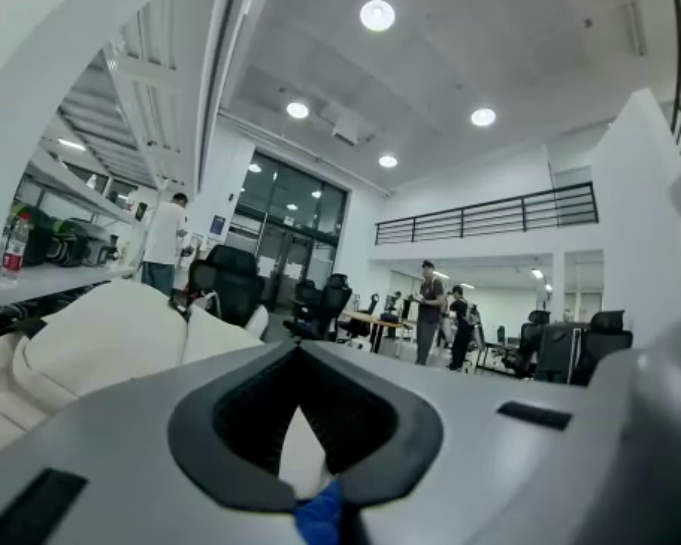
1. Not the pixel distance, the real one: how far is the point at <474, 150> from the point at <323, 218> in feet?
16.0 ft
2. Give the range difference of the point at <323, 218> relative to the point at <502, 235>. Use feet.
7.5 ft
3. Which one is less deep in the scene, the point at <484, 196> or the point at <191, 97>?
the point at <191, 97>
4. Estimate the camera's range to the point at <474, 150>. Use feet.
18.0 ft
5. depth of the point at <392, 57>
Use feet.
11.4 ft
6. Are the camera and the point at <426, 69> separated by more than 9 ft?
yes
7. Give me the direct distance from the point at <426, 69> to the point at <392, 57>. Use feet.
2.6 ft
